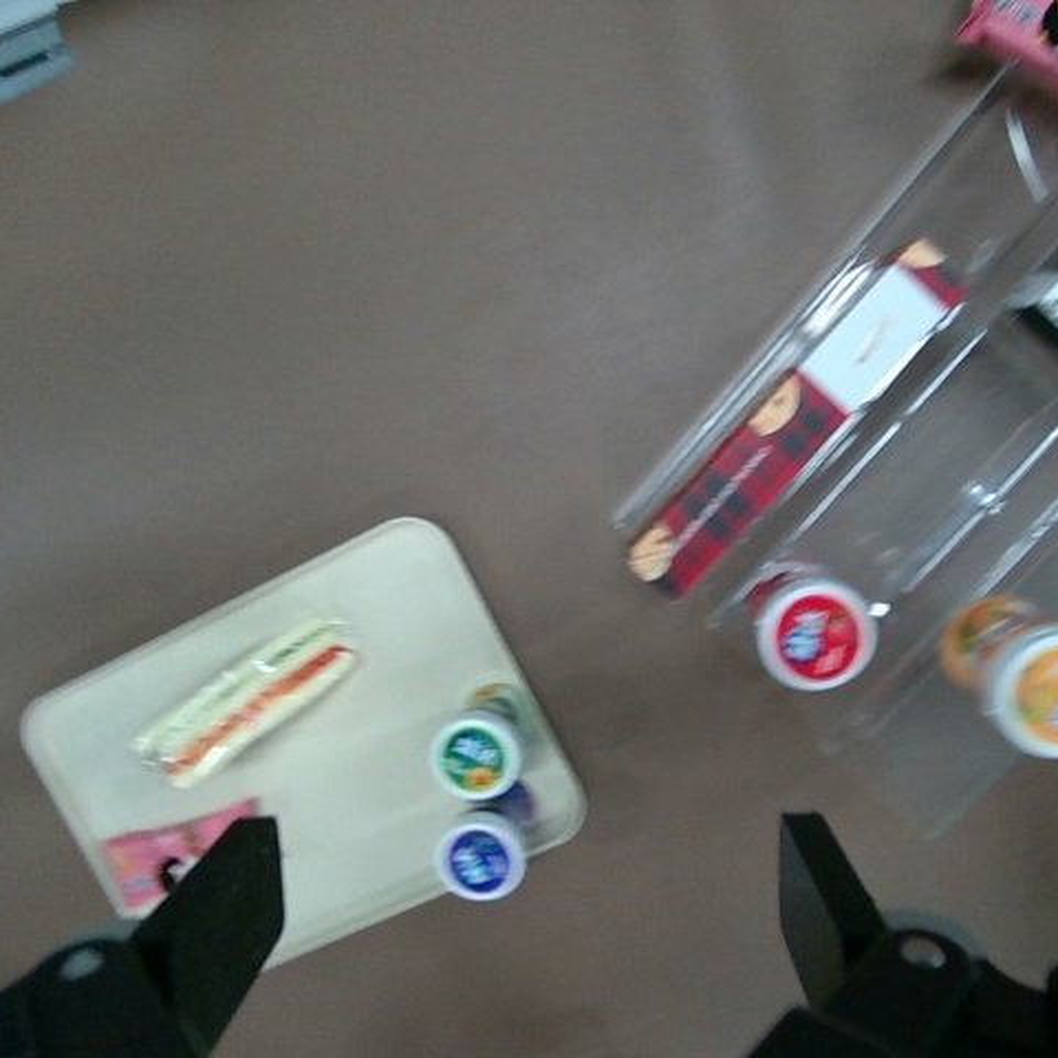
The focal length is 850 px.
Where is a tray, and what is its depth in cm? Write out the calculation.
Location: (351, 640)
Edge pixels: (222, 607), (378, 919)
Size in pixels = √((378 − 222)² + (919 − 607)²) = 349 px
Physical size ≈ 26.6 cm
Distance from the camera = focal length × physical size / size in pixels = 850 × 26.6 / 349 = 64.8 cm
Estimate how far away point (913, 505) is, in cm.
56.8
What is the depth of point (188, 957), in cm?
10.7
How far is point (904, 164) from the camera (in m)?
0.547
